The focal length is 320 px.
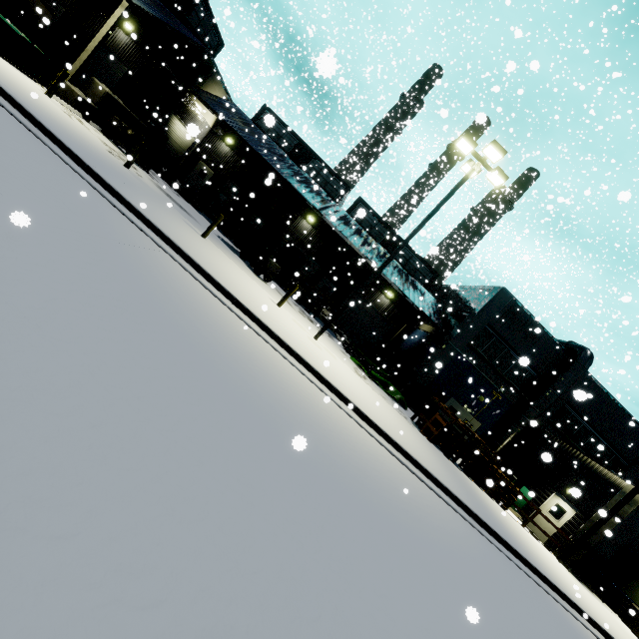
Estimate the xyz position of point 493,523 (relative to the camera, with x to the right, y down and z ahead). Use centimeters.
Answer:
(558, 654, 1023)

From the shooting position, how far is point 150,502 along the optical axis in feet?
7.62

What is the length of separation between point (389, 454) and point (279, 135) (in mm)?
30209

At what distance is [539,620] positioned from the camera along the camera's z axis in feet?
22.4

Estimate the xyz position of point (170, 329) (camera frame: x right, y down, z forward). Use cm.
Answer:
(-222, 16, 476)

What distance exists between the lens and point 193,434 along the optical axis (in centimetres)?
327

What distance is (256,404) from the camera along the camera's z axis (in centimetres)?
488

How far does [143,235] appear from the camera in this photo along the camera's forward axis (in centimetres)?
773

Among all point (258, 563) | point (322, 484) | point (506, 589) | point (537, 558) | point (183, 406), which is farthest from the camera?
point (537, 558)

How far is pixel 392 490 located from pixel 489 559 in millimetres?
3716

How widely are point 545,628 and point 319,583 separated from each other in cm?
733

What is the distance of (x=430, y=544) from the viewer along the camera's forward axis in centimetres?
566

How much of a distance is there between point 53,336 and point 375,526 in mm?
4650

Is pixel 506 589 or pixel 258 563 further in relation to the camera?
pixel 506 589

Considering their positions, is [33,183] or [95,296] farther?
[33,183]

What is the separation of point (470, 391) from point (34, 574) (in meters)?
24.0

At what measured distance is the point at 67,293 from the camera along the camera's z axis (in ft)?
11.8

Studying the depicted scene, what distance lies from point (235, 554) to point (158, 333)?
9.67 feet

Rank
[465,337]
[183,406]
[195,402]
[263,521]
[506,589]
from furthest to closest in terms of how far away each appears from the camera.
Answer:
[465,337] → [506,589] → [195,402] → [183,406] → [263,521]

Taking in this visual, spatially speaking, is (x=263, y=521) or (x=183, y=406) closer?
(x=263, y=521)

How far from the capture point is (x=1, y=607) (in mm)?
1405

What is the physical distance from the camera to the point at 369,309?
28.9m

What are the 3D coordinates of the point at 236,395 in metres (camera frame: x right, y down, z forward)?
(-1.21, 1.11, 4.63)
